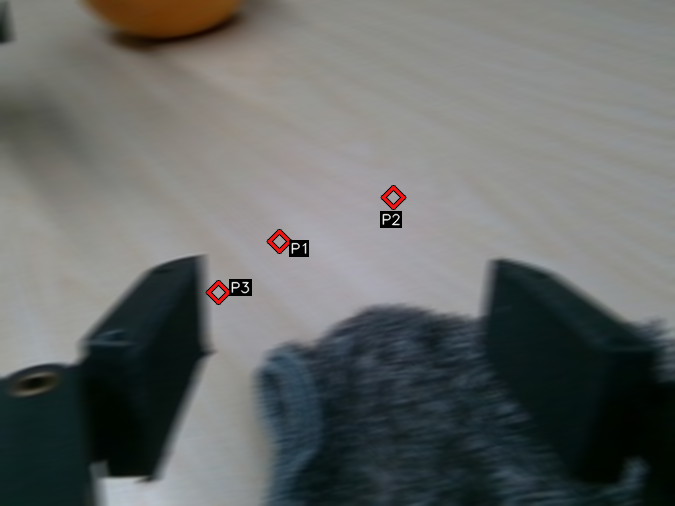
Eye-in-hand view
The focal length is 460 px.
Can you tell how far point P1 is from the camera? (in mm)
213 millimeters

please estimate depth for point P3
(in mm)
194 millimeters

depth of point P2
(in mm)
231 millimeters

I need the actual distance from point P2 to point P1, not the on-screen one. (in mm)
62 millimeters

